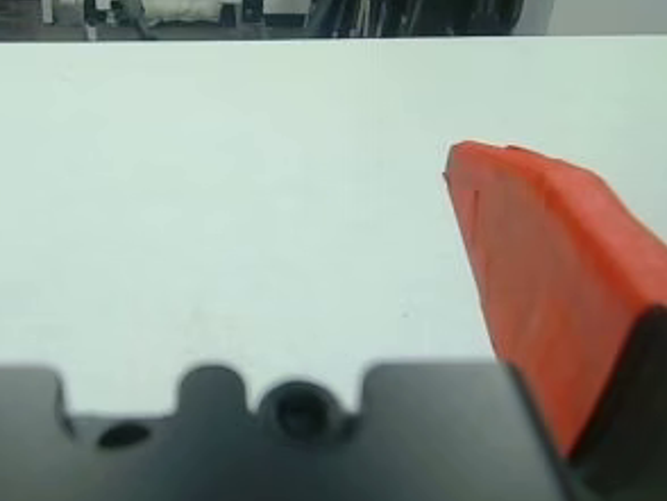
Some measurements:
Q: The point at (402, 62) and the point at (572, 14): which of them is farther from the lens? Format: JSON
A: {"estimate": "point at (572, 14)"}
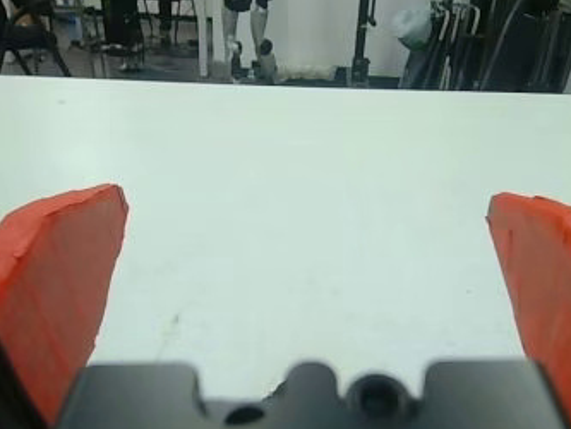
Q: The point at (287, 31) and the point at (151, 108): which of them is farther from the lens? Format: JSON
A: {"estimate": "point at (287, 31)"}
